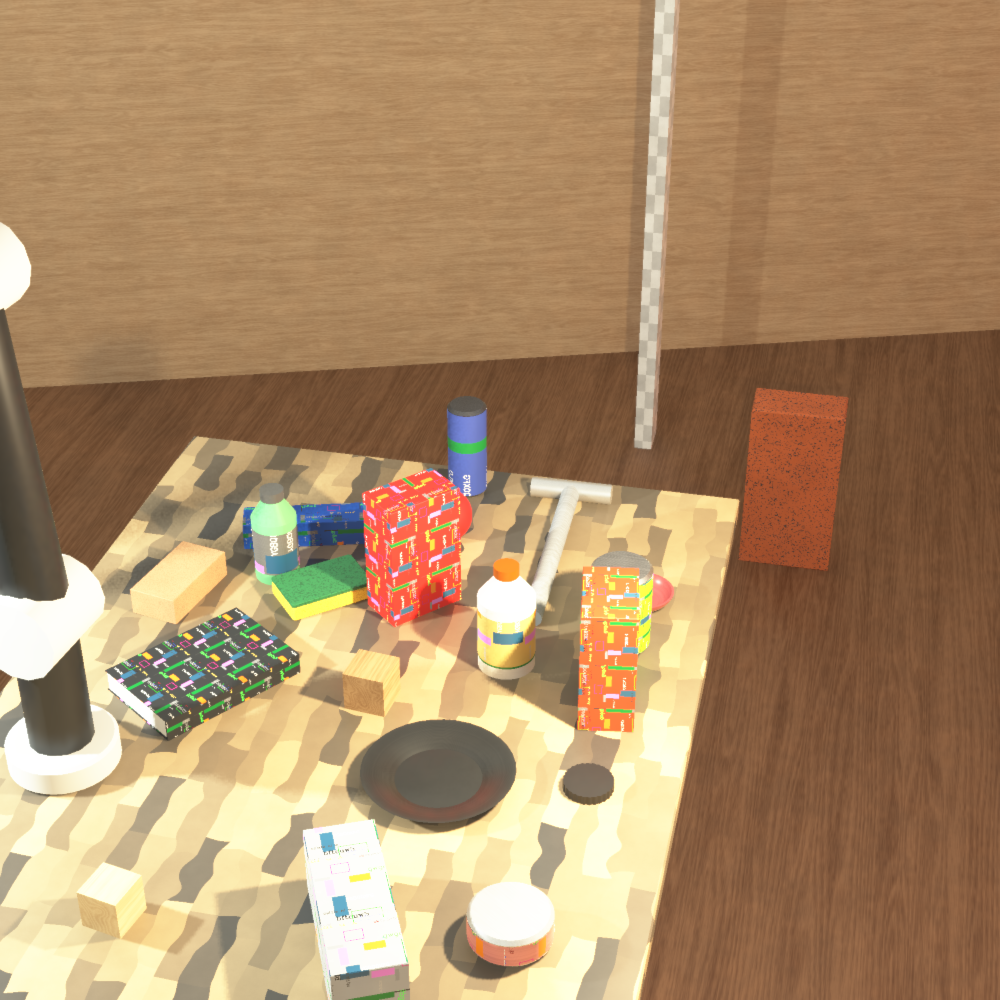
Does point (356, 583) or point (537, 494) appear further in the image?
point (537, 494)

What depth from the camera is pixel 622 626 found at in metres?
1.854

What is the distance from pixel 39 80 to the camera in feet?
13.470

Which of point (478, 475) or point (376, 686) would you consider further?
point (478, 475)

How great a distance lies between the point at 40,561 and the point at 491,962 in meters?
0.597

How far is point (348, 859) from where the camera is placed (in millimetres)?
1655

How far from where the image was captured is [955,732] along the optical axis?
3330mm

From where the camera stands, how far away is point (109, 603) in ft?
7.032

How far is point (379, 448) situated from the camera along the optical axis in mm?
4257

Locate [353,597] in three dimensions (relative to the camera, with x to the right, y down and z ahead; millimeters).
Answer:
(-183, 122, 2137)

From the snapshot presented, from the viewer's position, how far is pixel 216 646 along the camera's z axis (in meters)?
2.021

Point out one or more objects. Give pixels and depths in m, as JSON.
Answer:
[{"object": "box", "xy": [608, 649], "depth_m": 1.871}]

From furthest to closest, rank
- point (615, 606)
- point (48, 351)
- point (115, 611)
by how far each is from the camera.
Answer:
point (48, 351), point (115, 611), point (615, 606)

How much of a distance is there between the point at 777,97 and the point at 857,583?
135.6 cm

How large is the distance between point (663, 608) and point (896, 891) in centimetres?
110.7

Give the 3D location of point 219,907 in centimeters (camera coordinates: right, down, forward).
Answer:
(-27.9, 40.5, 170.3)

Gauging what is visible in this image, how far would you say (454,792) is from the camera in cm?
184.0

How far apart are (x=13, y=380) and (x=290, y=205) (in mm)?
2792
